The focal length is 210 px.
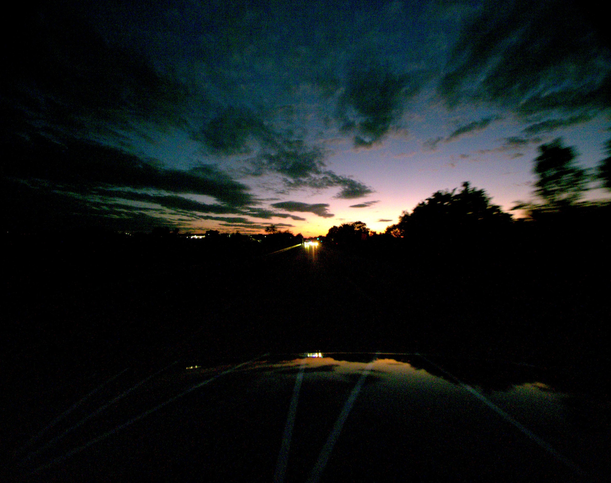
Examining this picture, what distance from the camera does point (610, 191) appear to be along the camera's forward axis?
14.3 m

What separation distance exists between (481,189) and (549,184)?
9.69m

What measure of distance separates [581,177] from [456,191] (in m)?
17.2

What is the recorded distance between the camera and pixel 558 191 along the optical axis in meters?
17.0

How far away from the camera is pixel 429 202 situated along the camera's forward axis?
3561 centimetres

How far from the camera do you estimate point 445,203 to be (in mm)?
34765

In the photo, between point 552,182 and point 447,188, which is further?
point 447,188

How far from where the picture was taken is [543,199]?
61.3ft

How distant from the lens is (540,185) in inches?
739

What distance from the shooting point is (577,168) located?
54.7 feet

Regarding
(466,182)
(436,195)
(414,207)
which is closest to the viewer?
(466,182)

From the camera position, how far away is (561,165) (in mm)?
18000

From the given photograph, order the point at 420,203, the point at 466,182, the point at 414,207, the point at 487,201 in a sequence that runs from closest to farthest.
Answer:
1. the point at 487,201
2. the point at 466,182
3. the point at 420,203
4. the point at 414,207

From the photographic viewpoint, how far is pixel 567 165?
16.7 meters

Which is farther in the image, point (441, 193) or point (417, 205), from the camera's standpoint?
point (417, 205)

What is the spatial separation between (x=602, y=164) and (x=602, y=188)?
1662 millimetres

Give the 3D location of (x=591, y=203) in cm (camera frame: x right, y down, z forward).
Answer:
(2197, -311, 1656)

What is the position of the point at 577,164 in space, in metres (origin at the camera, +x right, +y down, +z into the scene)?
(21.09, -6.20, 16.70)

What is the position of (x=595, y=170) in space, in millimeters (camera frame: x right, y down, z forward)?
(20011, -5071, 14882)

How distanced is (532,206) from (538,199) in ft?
2.35

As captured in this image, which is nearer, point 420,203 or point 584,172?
point 584,172

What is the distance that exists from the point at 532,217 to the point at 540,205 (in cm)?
200

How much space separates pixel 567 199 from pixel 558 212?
111cm
